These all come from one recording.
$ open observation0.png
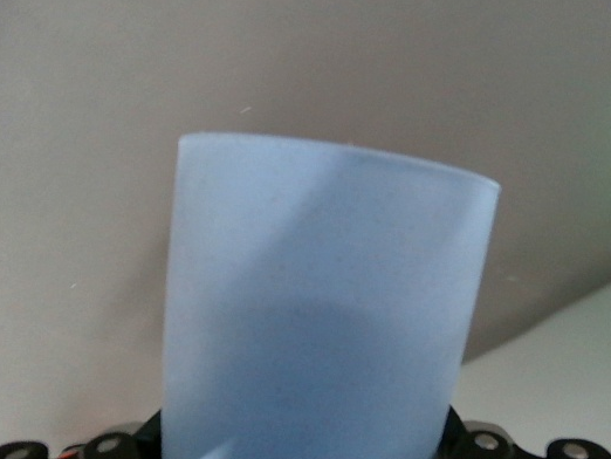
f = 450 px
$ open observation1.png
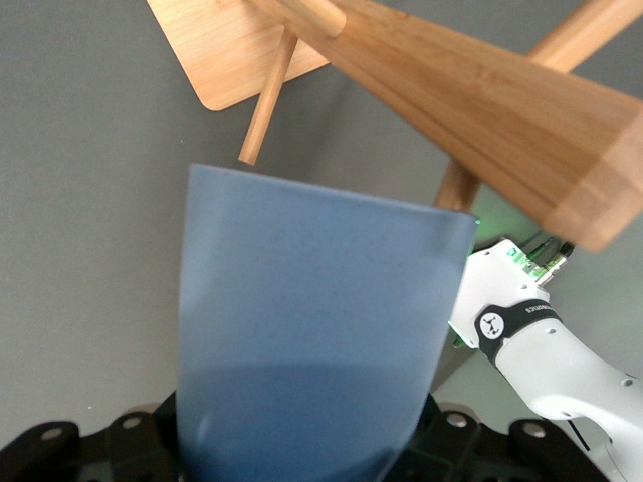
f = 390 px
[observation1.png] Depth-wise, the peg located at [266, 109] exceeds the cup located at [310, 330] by 5.5 in.
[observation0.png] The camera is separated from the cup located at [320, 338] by 3.3 in.
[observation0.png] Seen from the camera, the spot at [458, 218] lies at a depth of 3.4 in.
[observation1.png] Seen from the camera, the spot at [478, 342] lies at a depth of 22.4 in.
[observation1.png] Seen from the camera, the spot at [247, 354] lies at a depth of 3.4 in.
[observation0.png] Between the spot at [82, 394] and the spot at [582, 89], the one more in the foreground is the spot at [582, 89].
